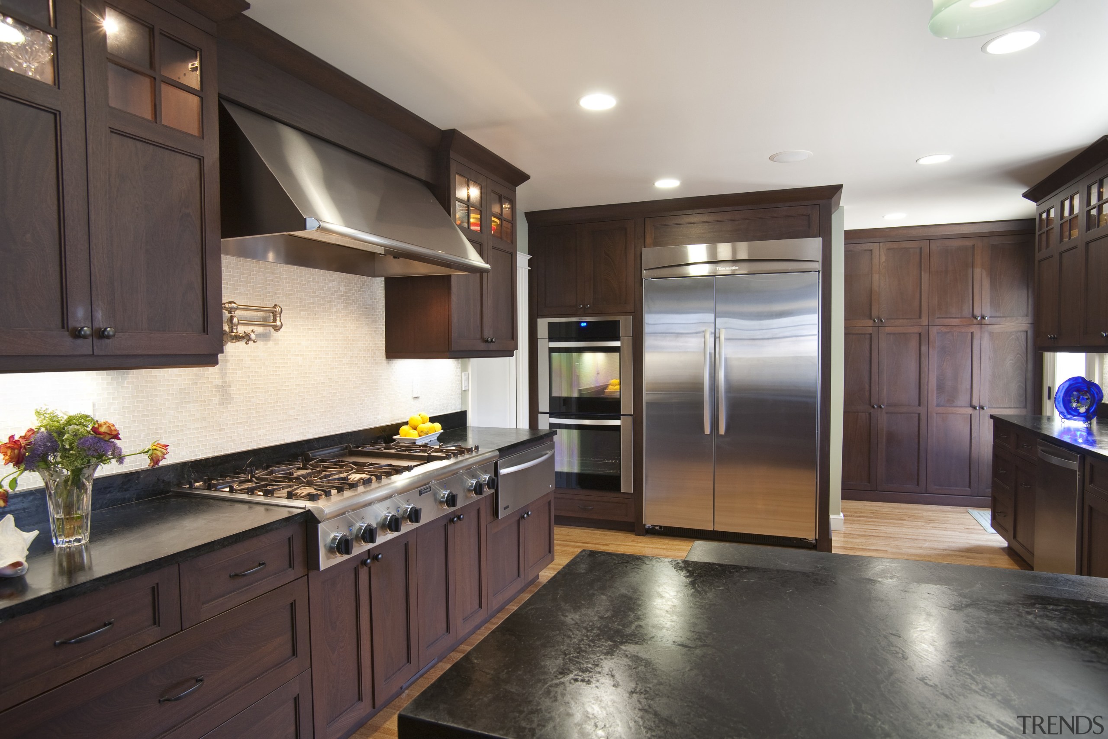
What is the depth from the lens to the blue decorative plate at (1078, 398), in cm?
401.6
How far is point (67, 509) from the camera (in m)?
1.56
